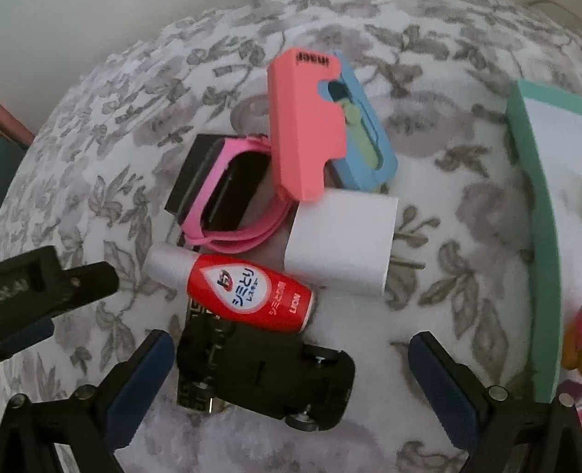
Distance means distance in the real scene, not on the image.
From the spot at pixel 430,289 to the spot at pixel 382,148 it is seventy-two millimetres.
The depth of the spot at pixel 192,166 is one hundred fifty-one millimetres.
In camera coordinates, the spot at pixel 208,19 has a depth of three hundred twenty-seven millimetres.
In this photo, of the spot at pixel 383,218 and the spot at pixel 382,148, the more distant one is the spot at pixel 382,148.
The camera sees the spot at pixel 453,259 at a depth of one hundred nineteen millimetres.
